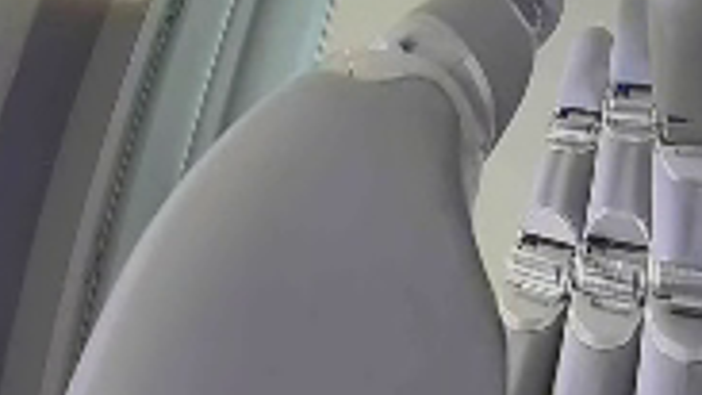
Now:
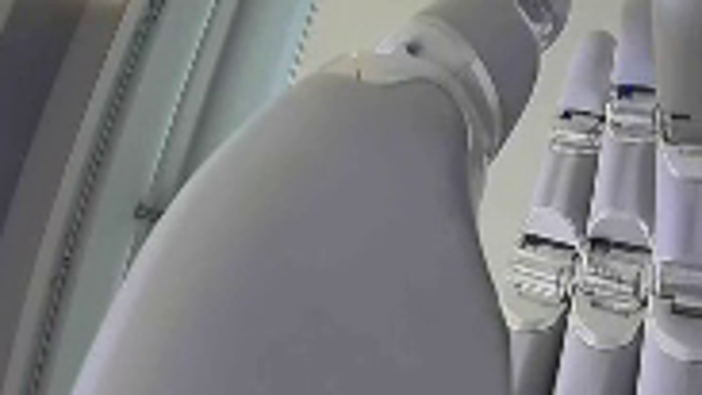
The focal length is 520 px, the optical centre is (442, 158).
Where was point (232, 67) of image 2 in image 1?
[256, 58]
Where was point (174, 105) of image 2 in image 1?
[200, 100]
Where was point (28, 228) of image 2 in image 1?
[60, 230]
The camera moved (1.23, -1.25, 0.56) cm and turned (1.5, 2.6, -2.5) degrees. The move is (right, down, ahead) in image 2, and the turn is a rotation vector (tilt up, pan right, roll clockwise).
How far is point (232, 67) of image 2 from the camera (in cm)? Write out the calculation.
In image 1: (256, 58)
Lens distortion: too large to triangulate
Depth ≈ 186.7 cm
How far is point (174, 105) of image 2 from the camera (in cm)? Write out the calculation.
In image 1: (200, 100)
Lens distortion: too large to triangulate
Depth ≈ 184.9 cm
